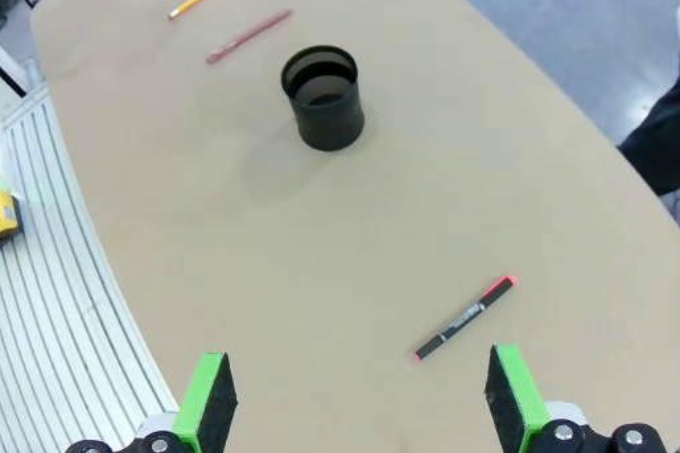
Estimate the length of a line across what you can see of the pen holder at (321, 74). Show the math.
Real size ≈ 12.1 cm
Edge pixels: (315, 46), (329, 149)
Apparent size = √((329 - 315)² + (149 - 46)²) = 104 px
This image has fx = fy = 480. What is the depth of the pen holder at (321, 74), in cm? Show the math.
Depth = focal length · real size / apparent size = 480 · 12.1 / 104 = 55.8 cm
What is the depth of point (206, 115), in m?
0.605
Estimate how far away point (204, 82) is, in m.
0.624
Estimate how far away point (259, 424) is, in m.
0.472
